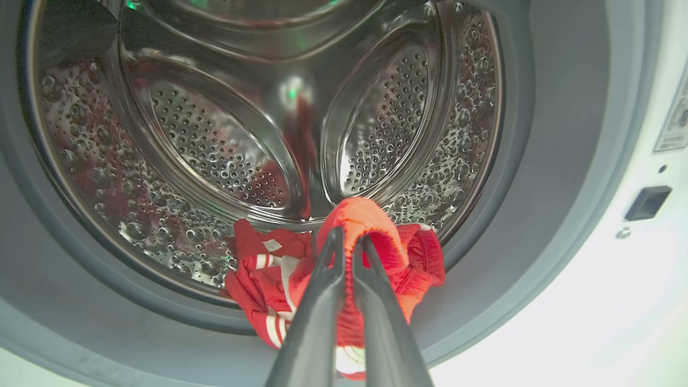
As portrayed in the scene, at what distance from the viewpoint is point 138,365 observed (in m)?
0.15

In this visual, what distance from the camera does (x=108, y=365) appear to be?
0.450 ft

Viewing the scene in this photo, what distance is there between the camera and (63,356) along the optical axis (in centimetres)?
12.2

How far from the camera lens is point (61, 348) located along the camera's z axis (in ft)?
0.40

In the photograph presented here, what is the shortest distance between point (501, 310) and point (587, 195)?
2.83 inches

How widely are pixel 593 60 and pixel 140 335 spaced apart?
0.27 metres

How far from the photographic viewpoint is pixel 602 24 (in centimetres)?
8.1

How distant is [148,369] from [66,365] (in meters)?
0.04

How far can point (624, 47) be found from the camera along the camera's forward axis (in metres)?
0.08

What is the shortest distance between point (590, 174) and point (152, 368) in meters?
0.24

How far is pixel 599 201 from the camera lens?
0.347 ft

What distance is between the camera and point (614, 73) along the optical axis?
8.5 cm

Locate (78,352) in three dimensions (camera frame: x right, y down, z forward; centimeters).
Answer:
(-13.9, 7.7, 12.9)

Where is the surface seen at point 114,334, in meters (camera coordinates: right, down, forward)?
(-0.139, 0.078, 0.154)

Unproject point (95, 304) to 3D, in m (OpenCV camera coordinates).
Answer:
(-0.156, 0.062, 0.158)

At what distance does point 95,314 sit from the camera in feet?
0.50
